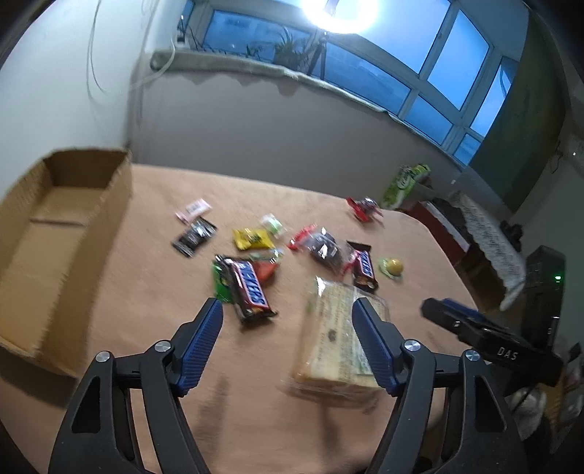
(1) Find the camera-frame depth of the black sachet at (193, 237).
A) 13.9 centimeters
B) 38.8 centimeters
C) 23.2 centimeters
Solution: C)
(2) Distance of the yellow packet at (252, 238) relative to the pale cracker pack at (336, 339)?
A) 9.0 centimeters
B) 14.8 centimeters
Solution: B)
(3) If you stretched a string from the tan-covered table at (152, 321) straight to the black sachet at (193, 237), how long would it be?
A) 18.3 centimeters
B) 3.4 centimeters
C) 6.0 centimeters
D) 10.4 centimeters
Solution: D)
